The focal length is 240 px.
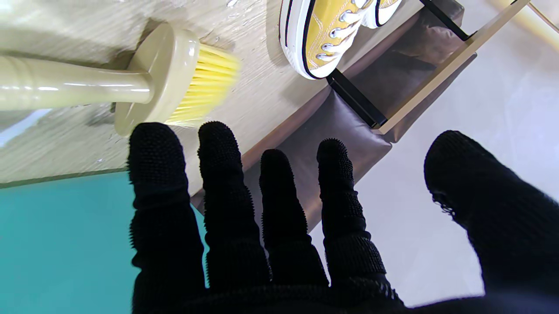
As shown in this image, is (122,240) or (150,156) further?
(122,240)

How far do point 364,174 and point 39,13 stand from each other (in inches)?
21.49

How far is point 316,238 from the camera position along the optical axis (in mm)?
519

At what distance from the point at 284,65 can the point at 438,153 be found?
281 millimetres

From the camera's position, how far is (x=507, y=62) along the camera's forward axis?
672 mm

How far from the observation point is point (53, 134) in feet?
0.480

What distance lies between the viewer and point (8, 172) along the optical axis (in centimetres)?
14.3

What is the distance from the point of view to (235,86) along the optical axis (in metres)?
0.270

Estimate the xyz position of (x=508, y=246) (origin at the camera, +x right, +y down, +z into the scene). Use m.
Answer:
(0.051, 0.021, 0.053)

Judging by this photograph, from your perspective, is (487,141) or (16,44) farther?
(487,141)

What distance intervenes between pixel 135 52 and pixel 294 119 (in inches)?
16.88

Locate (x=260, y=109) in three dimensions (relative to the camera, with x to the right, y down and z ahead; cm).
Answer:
(-4.1, -7.4, 38.9)

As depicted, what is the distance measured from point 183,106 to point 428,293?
0.581 m

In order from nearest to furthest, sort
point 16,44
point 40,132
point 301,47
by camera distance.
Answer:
point 16,44 < point 40,132 < point 301,47

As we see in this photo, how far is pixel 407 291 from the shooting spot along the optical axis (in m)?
0.490

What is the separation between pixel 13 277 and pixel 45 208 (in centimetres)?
4.9

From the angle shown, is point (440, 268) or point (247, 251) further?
point (440, 268)

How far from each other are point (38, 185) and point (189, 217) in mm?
153

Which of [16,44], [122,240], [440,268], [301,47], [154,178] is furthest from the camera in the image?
[440,268]

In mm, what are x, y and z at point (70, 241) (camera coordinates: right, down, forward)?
(-137, 55, 150)

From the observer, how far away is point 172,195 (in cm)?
8.1

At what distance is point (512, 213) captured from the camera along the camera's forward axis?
0.181 feet

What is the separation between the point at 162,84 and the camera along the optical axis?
14.3cm
